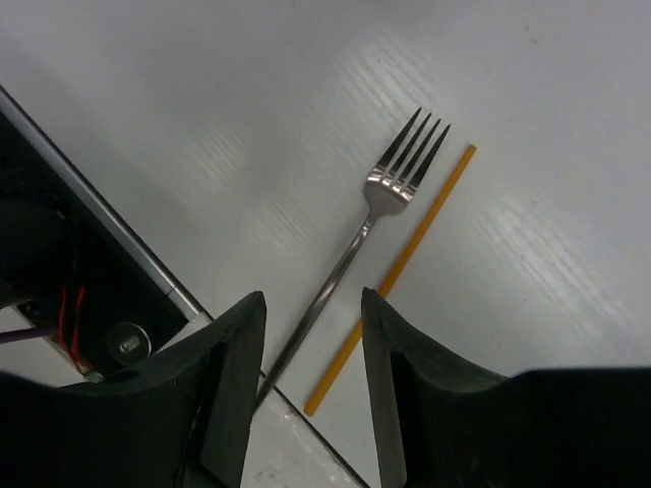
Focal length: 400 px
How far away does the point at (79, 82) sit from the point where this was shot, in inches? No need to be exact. 9 inches
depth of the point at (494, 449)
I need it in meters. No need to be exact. 0.04 meters
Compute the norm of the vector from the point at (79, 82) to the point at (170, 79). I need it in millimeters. 58 millimeters
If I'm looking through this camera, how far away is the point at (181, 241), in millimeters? 251 millimeters
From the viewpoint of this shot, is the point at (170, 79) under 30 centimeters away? yep
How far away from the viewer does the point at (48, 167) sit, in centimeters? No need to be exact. 25 centimeters
